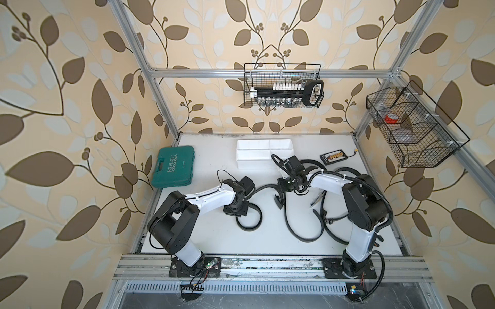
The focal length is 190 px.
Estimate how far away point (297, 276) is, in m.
0.746
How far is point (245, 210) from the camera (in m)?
0.798
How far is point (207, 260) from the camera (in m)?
0.765
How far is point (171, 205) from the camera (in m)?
0.475
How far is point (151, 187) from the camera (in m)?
1.005
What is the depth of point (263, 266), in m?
0.763
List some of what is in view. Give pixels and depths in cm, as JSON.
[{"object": "aluminium base rail", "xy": [235, 269], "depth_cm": 76.5}]
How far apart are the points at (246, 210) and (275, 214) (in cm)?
17.2
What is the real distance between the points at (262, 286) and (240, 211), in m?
0.286
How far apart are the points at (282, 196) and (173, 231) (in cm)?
57.7
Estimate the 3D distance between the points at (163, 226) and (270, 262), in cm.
49.9
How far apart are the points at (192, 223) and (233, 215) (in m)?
0.357
